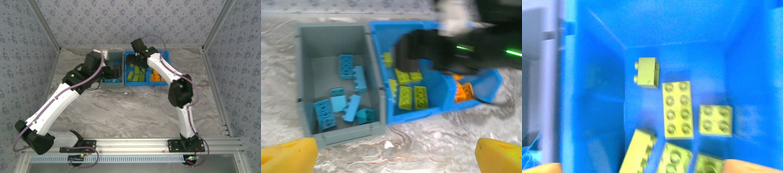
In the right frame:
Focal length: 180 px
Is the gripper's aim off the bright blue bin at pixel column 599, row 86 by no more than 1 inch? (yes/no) No
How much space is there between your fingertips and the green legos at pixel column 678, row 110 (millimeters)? It's 118 millimeters.
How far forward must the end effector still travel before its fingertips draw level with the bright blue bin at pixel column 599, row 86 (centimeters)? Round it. Roughly 9 centimeters ahead of the tips.
